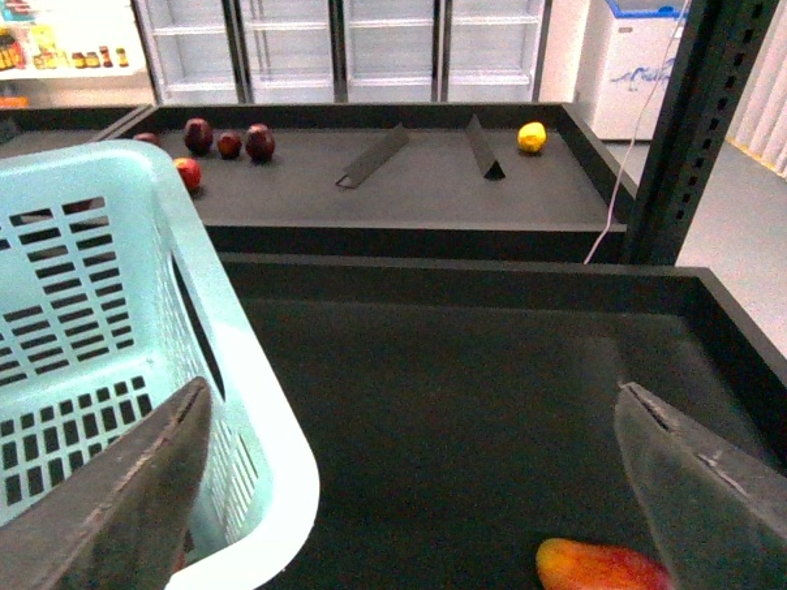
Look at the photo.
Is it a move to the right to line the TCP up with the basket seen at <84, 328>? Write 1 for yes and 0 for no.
0
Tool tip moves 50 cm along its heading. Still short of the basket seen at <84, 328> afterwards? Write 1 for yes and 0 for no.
0
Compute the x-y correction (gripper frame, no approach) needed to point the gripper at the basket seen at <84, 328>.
left 23.4 cm, down 16.4 cm
